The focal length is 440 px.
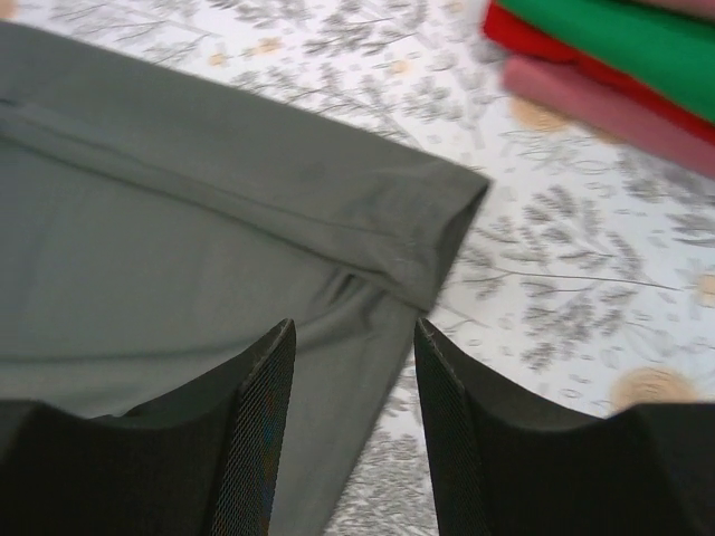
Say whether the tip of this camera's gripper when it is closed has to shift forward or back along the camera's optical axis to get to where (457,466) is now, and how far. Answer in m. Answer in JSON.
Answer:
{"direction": "back", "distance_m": 0.066}

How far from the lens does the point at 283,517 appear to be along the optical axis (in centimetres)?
25.5

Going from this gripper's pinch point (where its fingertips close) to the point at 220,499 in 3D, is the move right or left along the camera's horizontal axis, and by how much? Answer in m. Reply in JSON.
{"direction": "left", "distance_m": 0.021}

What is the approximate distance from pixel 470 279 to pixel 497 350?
1.67 inches

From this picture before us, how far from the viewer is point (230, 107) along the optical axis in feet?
1.017

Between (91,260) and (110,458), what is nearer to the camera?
(110,458)

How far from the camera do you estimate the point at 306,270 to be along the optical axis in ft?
0.911

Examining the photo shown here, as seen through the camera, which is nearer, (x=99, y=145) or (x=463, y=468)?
(x=463, y=468)

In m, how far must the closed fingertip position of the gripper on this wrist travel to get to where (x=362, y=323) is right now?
0.115

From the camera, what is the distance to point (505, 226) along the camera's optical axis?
25.6 cm

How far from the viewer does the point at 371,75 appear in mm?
291

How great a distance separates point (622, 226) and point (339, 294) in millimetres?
166

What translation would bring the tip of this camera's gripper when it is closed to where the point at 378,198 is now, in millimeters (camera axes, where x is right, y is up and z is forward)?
(13, 61, 99)

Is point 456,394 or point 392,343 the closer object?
point 456,394

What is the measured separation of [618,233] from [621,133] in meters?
0.055

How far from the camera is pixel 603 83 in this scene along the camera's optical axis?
0.228 meters

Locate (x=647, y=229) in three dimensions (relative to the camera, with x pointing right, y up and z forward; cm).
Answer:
(16.0, 2.4, 24.0)

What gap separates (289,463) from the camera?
0.260 m

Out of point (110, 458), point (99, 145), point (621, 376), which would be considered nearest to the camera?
point (110, 458)

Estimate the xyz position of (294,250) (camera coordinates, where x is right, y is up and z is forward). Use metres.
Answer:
(-0.041, 0.014, 0.282)

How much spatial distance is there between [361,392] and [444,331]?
0.197ft

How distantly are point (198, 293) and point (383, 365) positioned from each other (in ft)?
0.434

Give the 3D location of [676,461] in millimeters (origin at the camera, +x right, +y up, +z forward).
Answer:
(23, -14, 31)

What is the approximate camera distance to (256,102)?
1.004 ft

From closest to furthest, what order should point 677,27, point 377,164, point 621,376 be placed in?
point 677,27 → point 621,376 → point 377,164

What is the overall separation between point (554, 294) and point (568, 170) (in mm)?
73

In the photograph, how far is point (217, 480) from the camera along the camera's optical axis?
0.224ft
